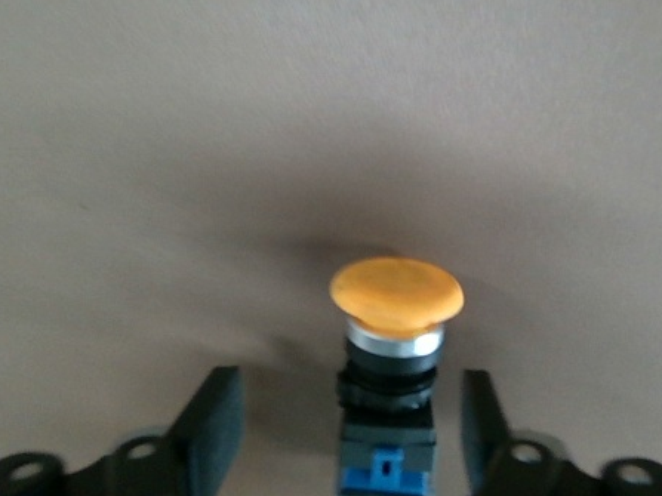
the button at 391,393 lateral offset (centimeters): right by 1.1
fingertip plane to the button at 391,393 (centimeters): 0.5
